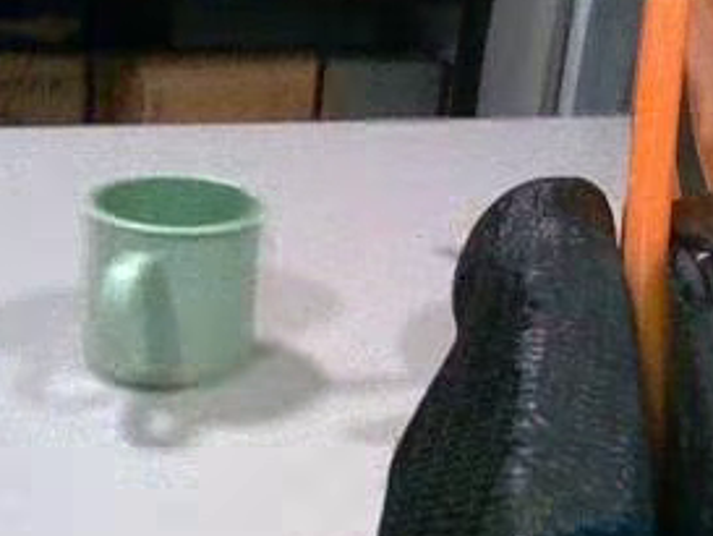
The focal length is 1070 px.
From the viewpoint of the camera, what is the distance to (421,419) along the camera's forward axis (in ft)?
0.23

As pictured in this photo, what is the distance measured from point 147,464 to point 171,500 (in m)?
0.03

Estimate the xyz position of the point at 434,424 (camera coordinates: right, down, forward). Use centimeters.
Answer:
(0.5, 1.0, 6.9)

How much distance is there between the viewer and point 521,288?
0.07 meters

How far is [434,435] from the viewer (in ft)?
0.23

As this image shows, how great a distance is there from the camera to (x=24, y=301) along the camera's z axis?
1.934ft

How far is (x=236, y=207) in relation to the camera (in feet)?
1.79

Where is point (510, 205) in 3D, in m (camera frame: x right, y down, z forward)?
(0.012, -0.005, 0.086)

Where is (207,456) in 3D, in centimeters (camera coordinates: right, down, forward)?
(-6.0, 7.7, 47.1)

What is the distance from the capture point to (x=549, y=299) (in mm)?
71

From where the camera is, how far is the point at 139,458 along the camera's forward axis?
1.528 feet

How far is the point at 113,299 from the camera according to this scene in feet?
1.62

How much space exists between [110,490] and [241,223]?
0.13 metres

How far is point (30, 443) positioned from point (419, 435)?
42.7cm

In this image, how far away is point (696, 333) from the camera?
2.72 inches
